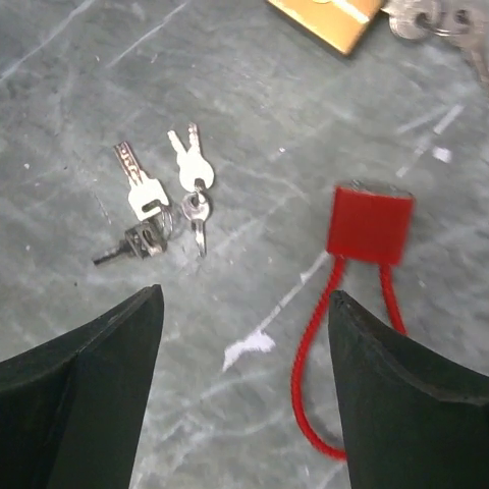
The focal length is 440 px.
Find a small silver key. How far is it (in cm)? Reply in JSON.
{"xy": [405, 24], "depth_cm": 18.7}
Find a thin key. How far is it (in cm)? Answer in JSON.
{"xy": [196, 168], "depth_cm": 21.7}
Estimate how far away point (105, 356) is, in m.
0.094
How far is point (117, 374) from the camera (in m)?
0.102
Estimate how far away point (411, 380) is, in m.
0.072
